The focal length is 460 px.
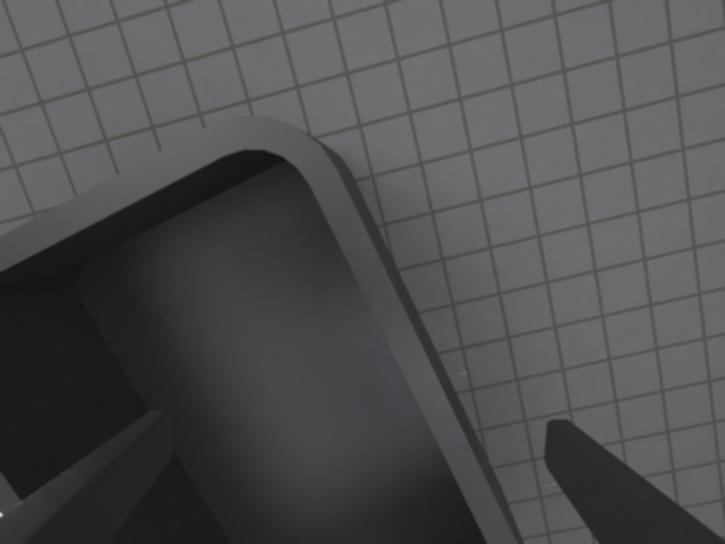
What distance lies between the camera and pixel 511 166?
0.170 m

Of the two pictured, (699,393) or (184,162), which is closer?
(184,162)

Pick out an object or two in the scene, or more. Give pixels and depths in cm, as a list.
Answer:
- bin [238,354]: 18.4 cm

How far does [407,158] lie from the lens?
6.70 inches

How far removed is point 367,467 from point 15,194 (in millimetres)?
176

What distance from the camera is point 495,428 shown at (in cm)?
19.2

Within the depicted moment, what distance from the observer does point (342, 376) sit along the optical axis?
0.185m

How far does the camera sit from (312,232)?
17.4 cm

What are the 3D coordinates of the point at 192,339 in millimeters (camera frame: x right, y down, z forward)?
(-68, 27, 184)

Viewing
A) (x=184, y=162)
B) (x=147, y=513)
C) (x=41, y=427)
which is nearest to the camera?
(x=184, y=162)

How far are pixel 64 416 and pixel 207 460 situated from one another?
0.063m

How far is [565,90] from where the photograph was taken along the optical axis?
164 millimetres

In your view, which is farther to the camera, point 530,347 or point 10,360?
point 530,347

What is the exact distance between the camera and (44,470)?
13.7 centimetres

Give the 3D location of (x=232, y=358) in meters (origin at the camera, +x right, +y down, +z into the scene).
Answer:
(-0.052, 0.035, 0.185)

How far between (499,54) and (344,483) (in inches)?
7.01

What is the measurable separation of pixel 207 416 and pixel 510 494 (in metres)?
0.133

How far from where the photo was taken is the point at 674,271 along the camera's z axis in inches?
6.94
